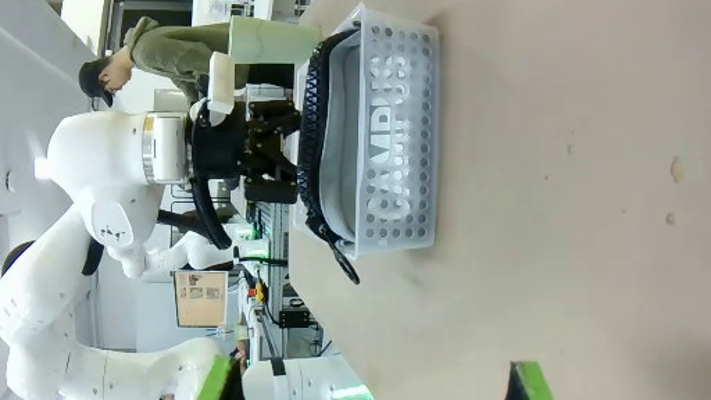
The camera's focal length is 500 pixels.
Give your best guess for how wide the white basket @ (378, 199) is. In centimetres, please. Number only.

9.5

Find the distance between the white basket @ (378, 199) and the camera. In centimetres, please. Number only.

42.3

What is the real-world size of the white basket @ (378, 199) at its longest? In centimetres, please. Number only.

20.0

